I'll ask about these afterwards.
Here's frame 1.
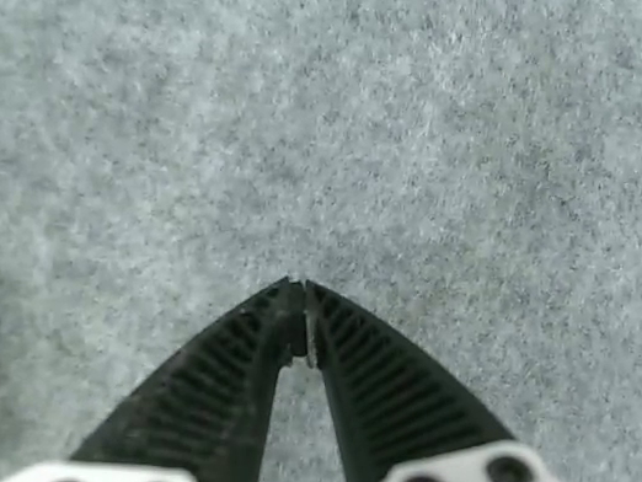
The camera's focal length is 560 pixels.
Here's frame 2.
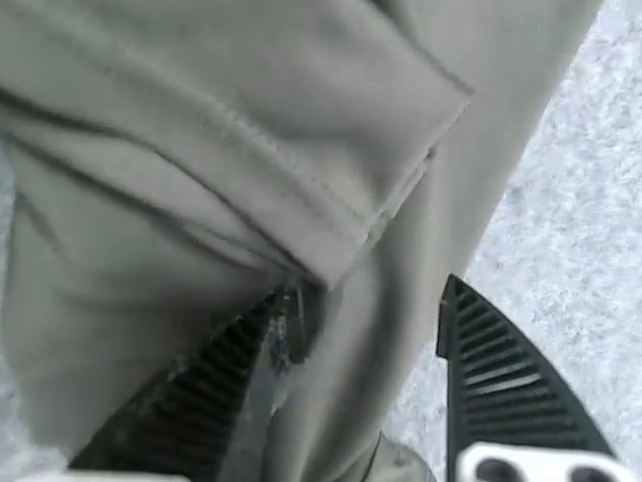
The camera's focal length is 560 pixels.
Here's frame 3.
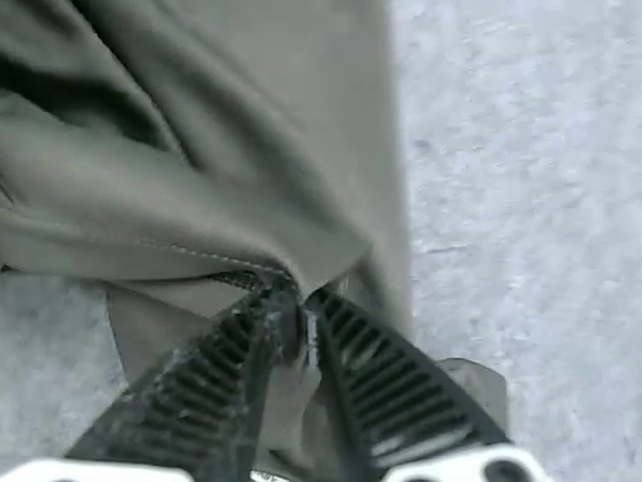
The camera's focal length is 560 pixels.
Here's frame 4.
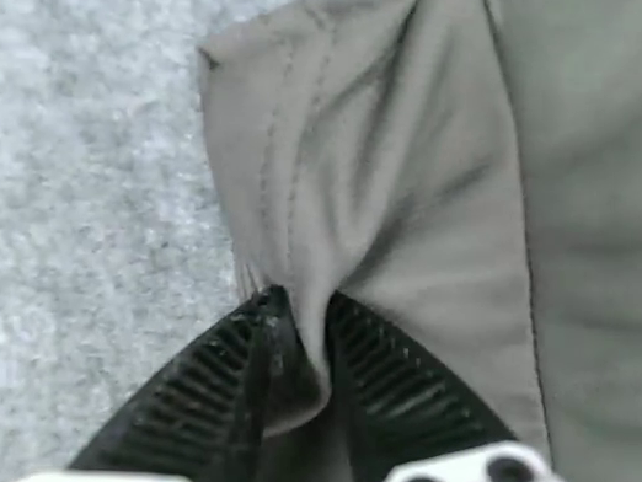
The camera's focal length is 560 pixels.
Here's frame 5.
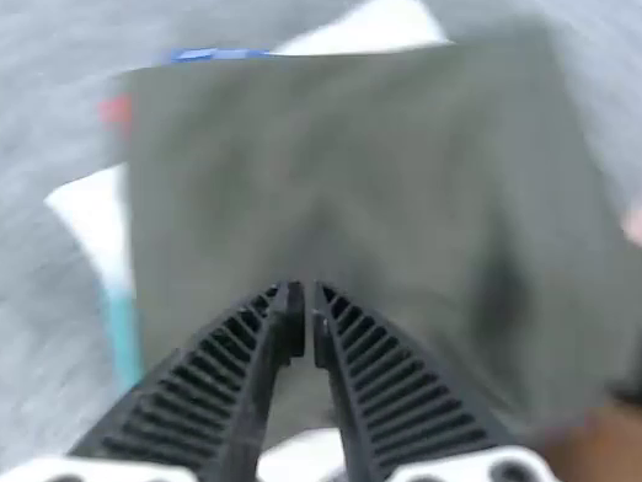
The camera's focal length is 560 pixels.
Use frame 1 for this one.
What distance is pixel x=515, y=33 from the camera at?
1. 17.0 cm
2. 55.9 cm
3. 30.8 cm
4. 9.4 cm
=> 1
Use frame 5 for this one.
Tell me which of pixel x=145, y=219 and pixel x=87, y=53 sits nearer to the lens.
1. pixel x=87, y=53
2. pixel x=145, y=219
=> 2
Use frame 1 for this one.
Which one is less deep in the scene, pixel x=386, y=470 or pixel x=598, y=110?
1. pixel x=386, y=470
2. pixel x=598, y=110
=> 1
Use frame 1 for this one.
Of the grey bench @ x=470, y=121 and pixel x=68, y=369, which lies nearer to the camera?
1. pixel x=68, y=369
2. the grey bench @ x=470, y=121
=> 1
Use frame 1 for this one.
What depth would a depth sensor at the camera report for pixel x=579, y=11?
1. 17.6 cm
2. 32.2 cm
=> 1
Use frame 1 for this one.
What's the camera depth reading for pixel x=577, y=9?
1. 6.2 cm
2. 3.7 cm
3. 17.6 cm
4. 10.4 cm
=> 3
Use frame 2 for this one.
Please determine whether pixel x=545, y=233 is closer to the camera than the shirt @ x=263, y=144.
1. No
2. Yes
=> 1
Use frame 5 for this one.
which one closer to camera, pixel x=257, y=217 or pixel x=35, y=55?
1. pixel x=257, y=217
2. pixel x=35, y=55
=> 1
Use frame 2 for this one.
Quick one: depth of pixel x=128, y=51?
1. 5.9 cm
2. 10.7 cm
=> 2
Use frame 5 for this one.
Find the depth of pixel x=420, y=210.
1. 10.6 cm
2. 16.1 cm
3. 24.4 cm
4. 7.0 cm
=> 3
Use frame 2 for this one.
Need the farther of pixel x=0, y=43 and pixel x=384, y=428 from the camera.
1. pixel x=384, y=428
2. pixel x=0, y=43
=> 1
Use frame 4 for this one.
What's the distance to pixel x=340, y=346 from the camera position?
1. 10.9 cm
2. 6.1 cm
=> 1
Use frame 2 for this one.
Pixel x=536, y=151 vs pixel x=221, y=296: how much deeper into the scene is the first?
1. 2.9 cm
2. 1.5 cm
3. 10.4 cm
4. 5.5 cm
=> 4
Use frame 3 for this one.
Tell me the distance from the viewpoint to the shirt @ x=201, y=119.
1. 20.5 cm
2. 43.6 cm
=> 1
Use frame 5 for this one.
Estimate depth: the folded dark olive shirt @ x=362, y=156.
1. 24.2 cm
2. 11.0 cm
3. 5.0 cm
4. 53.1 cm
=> 1
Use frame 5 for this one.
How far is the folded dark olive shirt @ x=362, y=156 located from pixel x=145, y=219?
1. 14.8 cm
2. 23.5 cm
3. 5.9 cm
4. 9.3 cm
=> 4
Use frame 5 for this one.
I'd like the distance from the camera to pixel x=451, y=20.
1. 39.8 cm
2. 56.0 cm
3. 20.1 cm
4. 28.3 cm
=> 4
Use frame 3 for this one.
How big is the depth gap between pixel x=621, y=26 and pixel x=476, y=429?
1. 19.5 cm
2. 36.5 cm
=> 1
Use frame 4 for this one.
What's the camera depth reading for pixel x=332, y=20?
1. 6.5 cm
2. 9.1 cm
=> 2
